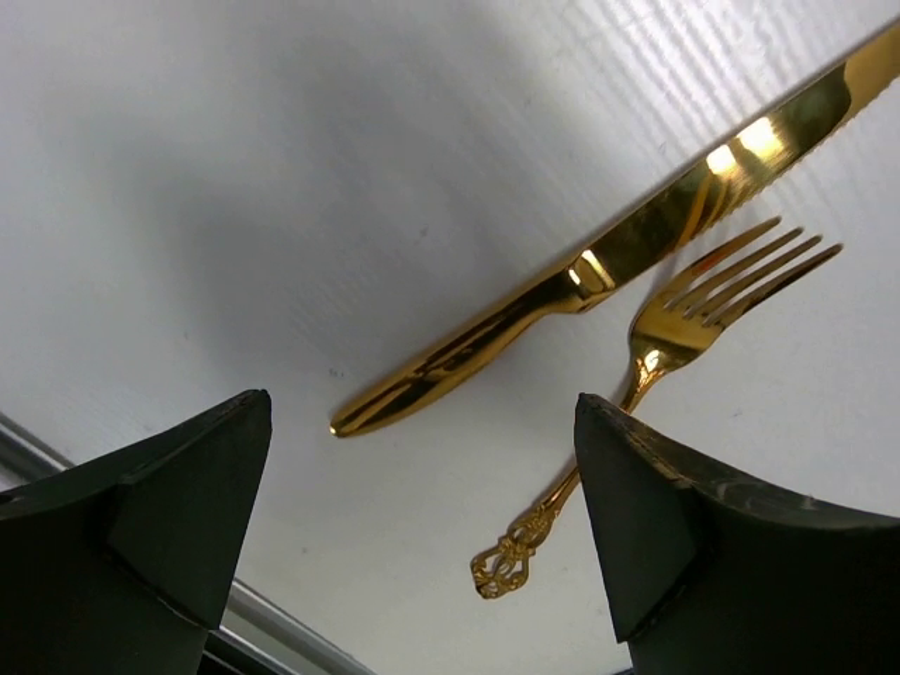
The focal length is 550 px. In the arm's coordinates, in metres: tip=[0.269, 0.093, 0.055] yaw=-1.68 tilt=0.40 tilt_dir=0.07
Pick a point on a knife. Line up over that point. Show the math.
Knife: pixel (754, 155)
Spot straight below the gripper: (435, 327)
Gap right in the image: about 0.089 m
Gap up in the image: about 0.060 m
Image right, in the arm's axes = (cos(yaw), sin(yaw)) = (cos(-1.68), sin(-1.68)) = (-0.109, -0.994)
Image up, in the arm's axes = (-sin(yaw), cos(yaw)) = (0.994, -0.109)
Move = gap right * image right + gap up * image up = 0.089 * (-0.109, -0.994) + 0.060 * (0.994, -0.109) = (0.050, -0.095) m
New position = tip + move = (0.269, 0.093) + (0.050, -0.095) = (0.319, -0.002) m
Distance to move = sqrt(0.050^2 + (-0.095)^2) = 0.107 m
Lined up before moving (within 0.02 m)? 0.107 >= 0.02, so no
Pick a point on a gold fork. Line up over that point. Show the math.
Gold fork: pixel (682, 319)
Spot straight below the gripper: (435, 327)
Gap right in the image: about 0.081 m
Gap up in the image: about 0.009 m
Image right, in the arm's axes = (cos(yaw), sin(yaw)) = (cos(-1.68), sin(-1.68)) = (-0.109, -0.994)
Image up, in the arm's axes = (-sin(yaw), cos(yaw)) = (0.994, -0.109)
Move = gap right * image right + gap up * image up = 0.081 * (-0.109, -0.994) + 0.009 * (0.994, -0.109) = (0.000, -0.081) m
New position = tip + move = (0.269, 0.093) + (0.000, -0.081) = (0.269, 0.012) m
Distance to move = sqrt(0.000^2 + (-0.081)^2) = 0.081 m
Lined up before moving (within 0.02 m)? 0.081 >= 0.02, so no
